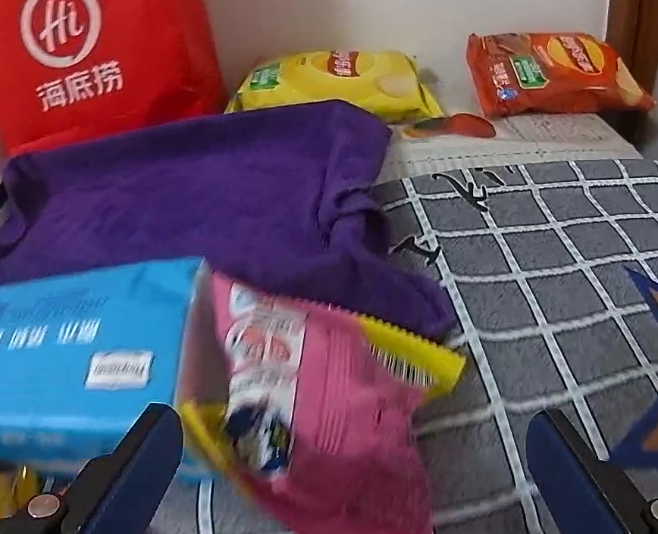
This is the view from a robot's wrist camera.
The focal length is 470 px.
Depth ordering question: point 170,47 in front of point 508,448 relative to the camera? Nope
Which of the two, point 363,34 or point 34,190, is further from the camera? Point 363,34
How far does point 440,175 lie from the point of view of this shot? 0.311 m
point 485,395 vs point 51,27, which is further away Point 51,27
